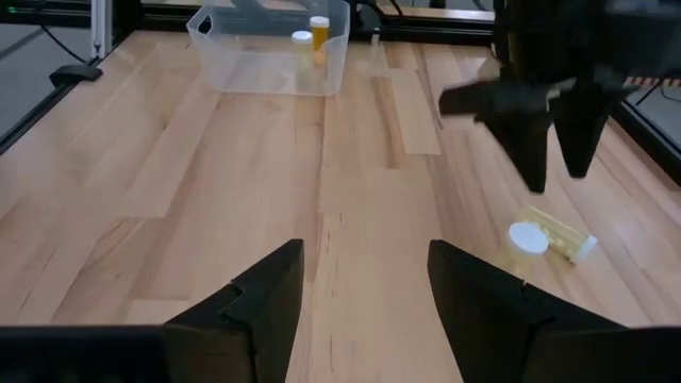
> narrower than 1 centimeter, the white cap at 526,237?
(A) No
(B) Yes
A
> What's the distance to the bottle at 570,244 from the camera position?
(A) 50.9 centimeters
(B) 30.7 centimeters
B
> Let me know the depth of the white cap at 526,237.
(A) 217.1 centimeters
(B) 23.4 centimeters
(C) 49.2 centimeters
(D) 103.3 centimeters
B
